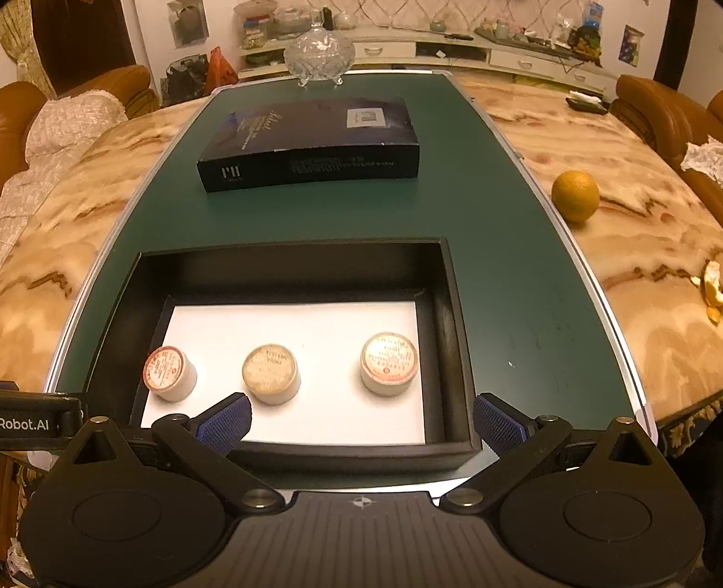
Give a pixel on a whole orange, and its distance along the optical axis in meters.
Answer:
[575,196], 0.347 meters

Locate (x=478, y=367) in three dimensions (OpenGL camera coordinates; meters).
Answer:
(0.091, -0.056, -0.258)

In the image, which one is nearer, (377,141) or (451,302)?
(451,302)

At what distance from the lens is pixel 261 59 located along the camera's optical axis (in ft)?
5.43

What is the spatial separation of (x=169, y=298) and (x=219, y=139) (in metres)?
0.24

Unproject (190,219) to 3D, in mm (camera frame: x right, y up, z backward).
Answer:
(-206, 92, -384)

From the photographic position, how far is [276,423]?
234 millimetres

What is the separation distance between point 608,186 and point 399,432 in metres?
0.51

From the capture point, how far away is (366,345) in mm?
242

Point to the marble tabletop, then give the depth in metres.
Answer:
[648, 252], 0.355 metres

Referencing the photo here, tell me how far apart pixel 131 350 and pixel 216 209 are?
0.692 feet

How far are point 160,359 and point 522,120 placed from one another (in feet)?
2.31

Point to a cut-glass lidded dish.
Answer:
[320,55]

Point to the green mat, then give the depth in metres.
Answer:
[507, 280], 0.311 metres

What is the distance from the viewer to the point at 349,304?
29.5cm

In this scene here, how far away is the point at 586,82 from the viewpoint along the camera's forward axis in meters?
1.64

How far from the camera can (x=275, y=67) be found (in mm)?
1672

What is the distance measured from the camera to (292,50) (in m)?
0.59

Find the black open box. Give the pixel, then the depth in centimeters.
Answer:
[453, 318], 22.1 centimeters

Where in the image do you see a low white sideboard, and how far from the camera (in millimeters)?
(460,50), 1628 millimeters

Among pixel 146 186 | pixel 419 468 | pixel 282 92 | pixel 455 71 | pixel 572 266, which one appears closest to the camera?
pixel 419 468

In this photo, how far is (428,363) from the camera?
258 millimetres

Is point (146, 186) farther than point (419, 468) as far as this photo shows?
Yes
